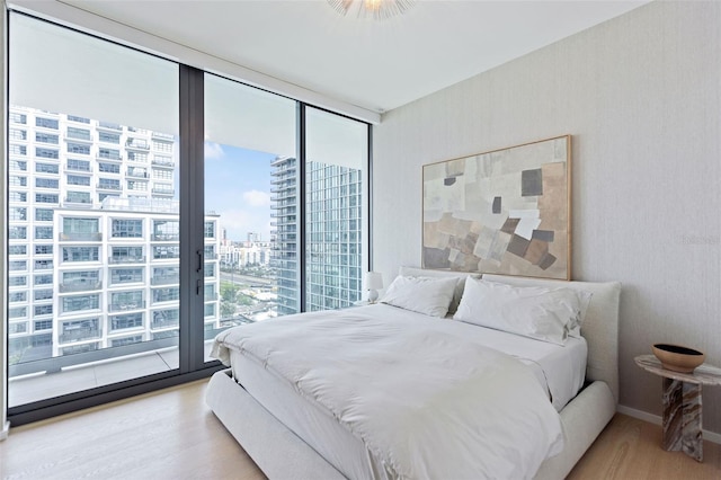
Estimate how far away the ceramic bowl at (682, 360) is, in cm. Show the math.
Edge pixels: (652, 350), (704, 362)
True size ≈ 28.8 cm
Size in the image = √((704 - 652)² + (362 - 350)²) = 53 px
Focal length ≈ 330 px
Distance from the camera = focal length · true size / size in the image = 330 · 28.8 / 53 = 179.3 cm
